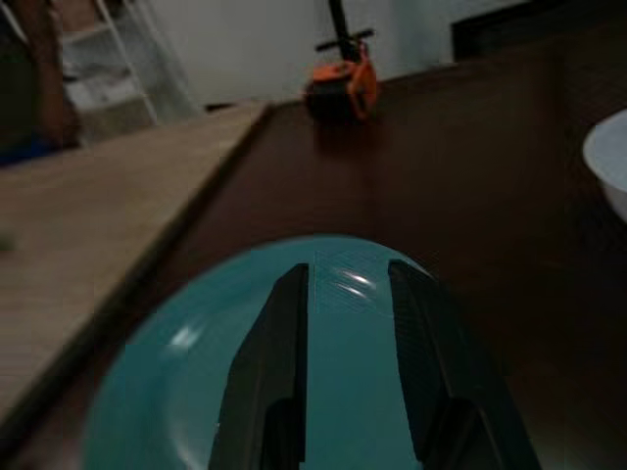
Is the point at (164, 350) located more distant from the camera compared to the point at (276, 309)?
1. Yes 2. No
1

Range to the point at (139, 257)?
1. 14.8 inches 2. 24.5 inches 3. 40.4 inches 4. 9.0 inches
1

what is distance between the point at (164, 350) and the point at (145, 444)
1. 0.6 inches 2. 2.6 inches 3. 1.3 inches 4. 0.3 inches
2

